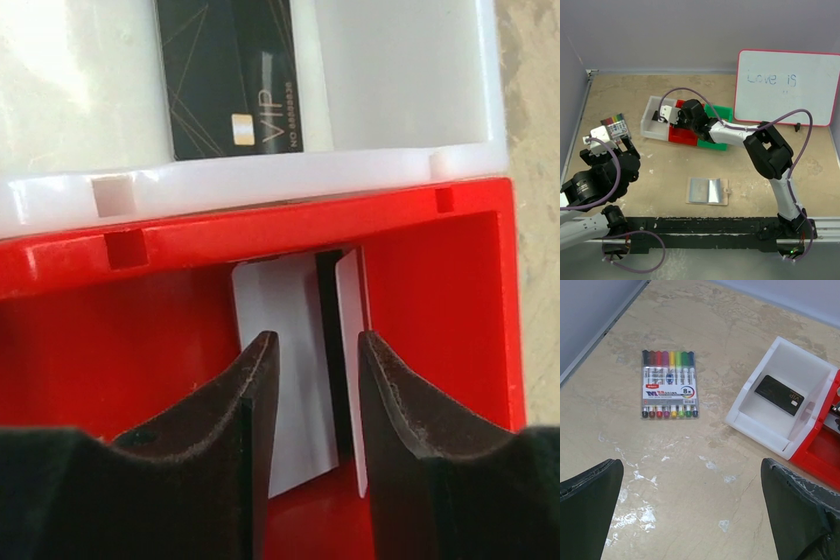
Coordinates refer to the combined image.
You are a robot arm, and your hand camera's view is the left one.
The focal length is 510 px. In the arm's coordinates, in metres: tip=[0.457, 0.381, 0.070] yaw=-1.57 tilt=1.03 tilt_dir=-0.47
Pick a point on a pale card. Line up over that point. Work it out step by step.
Pale card: at (286, 315)
Going straight down, the gripper lands at: (236, 326)
Error right in the image ~ 0.012 m
Error up in the image ~ 0.004 m
Image right, in the arm's axes = (cos(yaw), sin(yaw)) = (cos(-1.57), sin(-1.57)) = (0.001, -1.000)
Image up, in the arm's axes = (-sin(yaw), cos(yaw)) = (1.000, 0.001)
Move = error right * image right + error up * image up = 0.012 * (0.001, -1.000) + 0.004 * (1.000, 0.001) = (0.004, -0.012) m
Target = tip + move = (0.457, 0.381) + (0.004, -0.012) = (0.461, 0.369) m
Distance to move = sqrt(0.004**2 + (-0.012)**2) = 0.013 m
Lined up already (within 0.02 m)? 0.013 < 0.02, so yes
